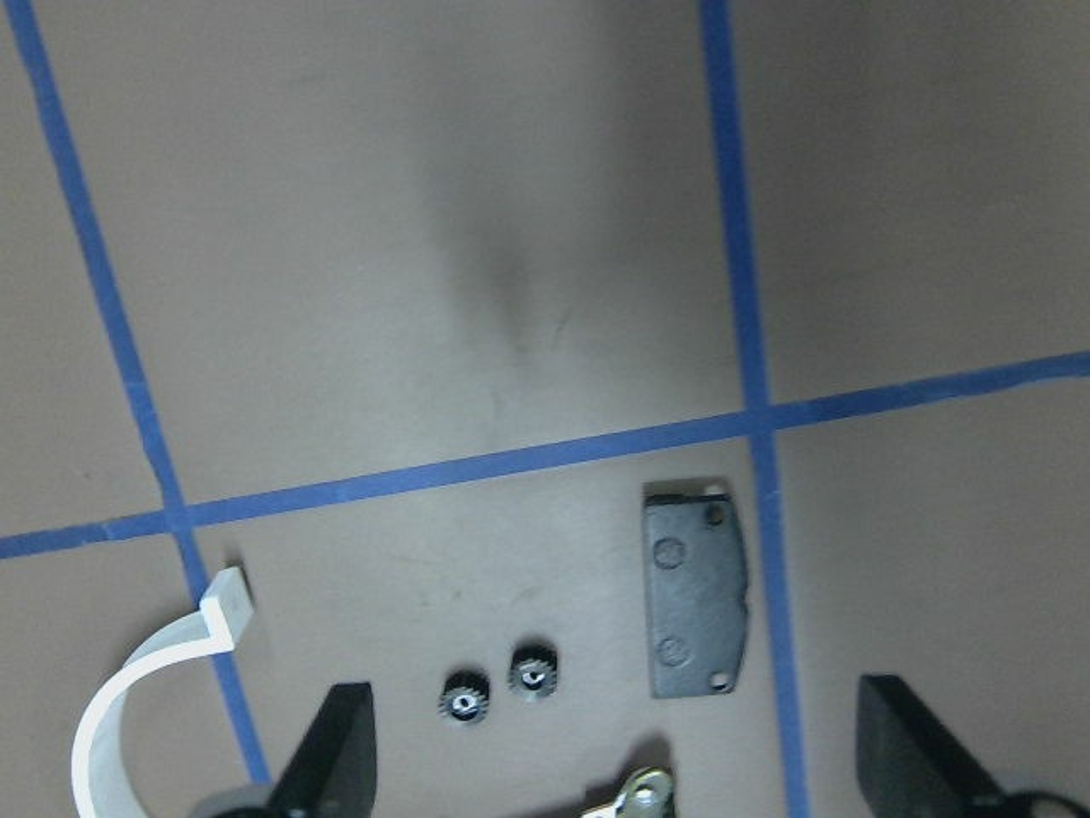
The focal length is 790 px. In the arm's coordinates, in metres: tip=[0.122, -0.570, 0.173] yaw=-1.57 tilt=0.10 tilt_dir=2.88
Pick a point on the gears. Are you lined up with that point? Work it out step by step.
Gears: pixel (465, 699)
Spot straight below the gripper: (592, 464)
Offset right in the picture ≈ -0.058 m
Offset up in the picture ≈ -0.112 m
Picture right, in the arm's axes = (cos(yaw), sin(yaw)) = (cos(-1.57), sin(-1.57)) = (0.001, -1.000)
Picture up, in the arm's axes = (-sin(yaw), cos(yaw)) = (1.000, 0.001)
Move = offset right · picture right + offset up · picture up = -0.058 · (0.001, -1.000) + (-0.112) · (1.000, 0.001) = (-0.112, 0.058) m
Goal = tip + move = (0.122, -0.570) + (-0.112, 0.058) = (0.010, -0.512) m
Length of the move = √((-0.112)² + 0.058²) = 0.126 m
Lined up (within 0.02 m)? 0.126 ≥ 0.02, so no
